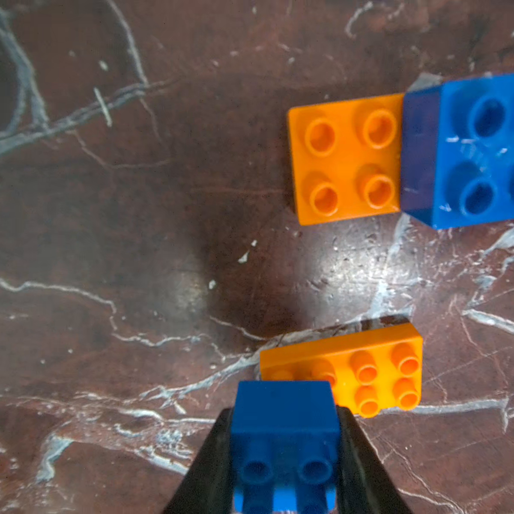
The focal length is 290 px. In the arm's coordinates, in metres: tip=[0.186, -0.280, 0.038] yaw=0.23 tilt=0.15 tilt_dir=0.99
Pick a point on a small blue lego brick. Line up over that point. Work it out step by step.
Small blue lego brick: pixel (284, 445)
Where the gripper would land: (282, 419)
Offset right in the image ≈ -0.001 m
Offset up in the image ≈ 0.005 m (as if seen from straight overhead; perspective puts the point's pixel below the landing spot)
Image right, in the arm's axes = (cos(yaw), sin(yaw)) = (cos(0.23), sin(0.23)) = (0.974, 0.228)
Image up, in the arm's axes = (-sin(yaw), cos(yaw)) = (-0.228, 0.974)
Move = offset right * image right + offset up * image up = -0.001 * (0.974, 0.228) + 0.005 * (-0.228, 0.974) = (-0.002, 0.005) m
Goal = tip + move = (0.186, -0.280) + (-0.002, 0.005) = (0.184, -0.275) m
Distance to move = sqrt((-0.002)^2 + 0.005^2) = 0.005 m
Lined up to begin with (within 0.02 m)? 0.005 < 0.02, so yes
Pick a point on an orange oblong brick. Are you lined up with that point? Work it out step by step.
Orange oblong brick: pixel (367, 369)
Where the gripper would land: (282, 419)
Offset right in the image ≈ 0.034 m
Offset up in the image ≈ 0.003 m
Image right, in the arm's axes = (cos(yaw), sin(yaw)) = (cos(0.23), sin(0.23)) = (0.974, 0.228)
Image up, in the arm's axes = (-sin(yaw), cos(yaw)) = (-0.228, 0.974)
Move = offset right * image right + offset up * image up = 0.034 * (0.974, 0.228) + 0.003 * (-0.228, 0.974) = (0.032, 0.011) m
Goal = tip + move = (0.186, -0.280) + (0.032, 0.011) = (0.218, -0.269) m
Distance to move = sqrt(0.032^2 + 0.011^2) = 0.034 m
Lined up (within 0.02 m)? 0.034 >= 0.02, so no
